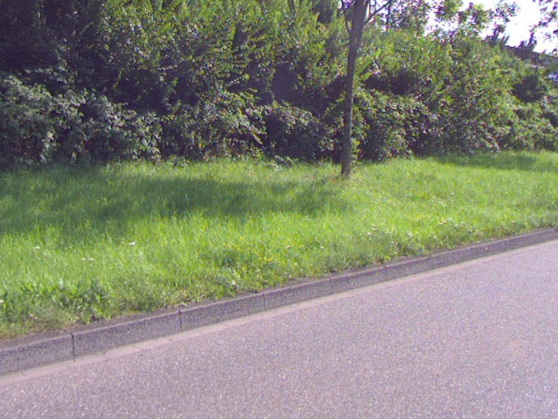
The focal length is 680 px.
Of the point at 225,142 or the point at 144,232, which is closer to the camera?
the point at 144,232

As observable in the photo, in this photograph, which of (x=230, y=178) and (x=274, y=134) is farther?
(x=274, y=134)

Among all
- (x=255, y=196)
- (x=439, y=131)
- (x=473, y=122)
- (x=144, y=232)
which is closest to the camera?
(x=144, y=232)

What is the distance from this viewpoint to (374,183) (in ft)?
48.1

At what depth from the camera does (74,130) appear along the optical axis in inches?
483

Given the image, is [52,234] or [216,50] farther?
[216,50]

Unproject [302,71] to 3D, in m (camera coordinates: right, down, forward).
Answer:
(0.63, -3.61, 18.85)

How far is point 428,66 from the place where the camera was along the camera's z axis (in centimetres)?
2141

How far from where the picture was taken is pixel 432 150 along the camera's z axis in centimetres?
2136

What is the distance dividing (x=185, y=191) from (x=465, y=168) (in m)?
10.0

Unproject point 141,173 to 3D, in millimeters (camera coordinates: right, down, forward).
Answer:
(-2417, -591, 11978)

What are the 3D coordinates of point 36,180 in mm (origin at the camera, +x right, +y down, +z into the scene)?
(-3843, -411, 10505)

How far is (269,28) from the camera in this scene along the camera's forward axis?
61.4ft

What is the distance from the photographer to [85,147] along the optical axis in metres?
12.7

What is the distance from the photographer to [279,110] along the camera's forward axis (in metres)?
17.4

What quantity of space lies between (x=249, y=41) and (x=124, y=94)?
4.59 meters

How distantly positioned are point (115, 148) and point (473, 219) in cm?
684

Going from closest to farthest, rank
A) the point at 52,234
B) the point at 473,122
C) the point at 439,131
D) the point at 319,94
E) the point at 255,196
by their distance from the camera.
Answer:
the point at 52,234 < the point at 255,196 < the point at 319,94 < the point at 439,131 < the point at 473,122

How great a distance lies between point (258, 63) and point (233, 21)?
1.26m

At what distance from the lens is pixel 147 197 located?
371 inches

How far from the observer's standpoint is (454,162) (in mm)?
19221

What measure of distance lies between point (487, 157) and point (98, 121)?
45.0 feet

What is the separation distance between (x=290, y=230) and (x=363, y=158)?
1079 cm
